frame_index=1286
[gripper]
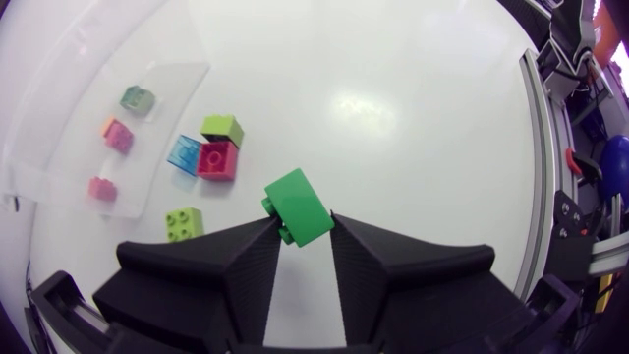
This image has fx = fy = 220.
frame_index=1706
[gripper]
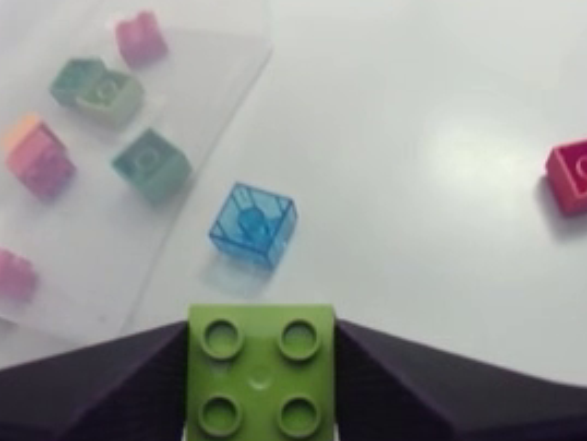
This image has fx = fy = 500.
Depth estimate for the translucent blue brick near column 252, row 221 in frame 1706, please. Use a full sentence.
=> The depth of the translucent blue brick near column 252, row 221 in frame 1706 is 9 inches.
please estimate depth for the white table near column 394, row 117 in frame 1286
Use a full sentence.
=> The camera sees the white table near column 394, row 117 in frame 1286 at a depth of 8 inches.
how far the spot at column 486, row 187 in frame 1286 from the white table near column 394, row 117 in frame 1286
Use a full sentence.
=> The Euclidean distance from the spot at column 486, row 187 in frame 1286 to the white table near column 394, row 117 in frame 1286 measures 5 inches.
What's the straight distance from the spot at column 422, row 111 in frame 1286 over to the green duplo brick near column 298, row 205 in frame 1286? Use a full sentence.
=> The Euclidean distance from the spot at column 422, row 111 in frame 1286 to the green duplo brick near column 298, row 205 in frame 1286 measures 7 inches.
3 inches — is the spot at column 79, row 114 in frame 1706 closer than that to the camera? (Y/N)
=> N
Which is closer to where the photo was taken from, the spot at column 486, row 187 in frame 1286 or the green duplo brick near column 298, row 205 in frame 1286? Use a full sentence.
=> Of the spot at column 486, row 187 in frame 1286 and the green duplo brick near column 298, row 205 in frame 1286, the camera is closer to the green duplo brick near column 298, row 205 in frame 1286.
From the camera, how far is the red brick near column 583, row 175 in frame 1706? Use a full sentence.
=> Measured from the camera, the red brick near column 583, row 175 in frame 1706 is 9 inches away.
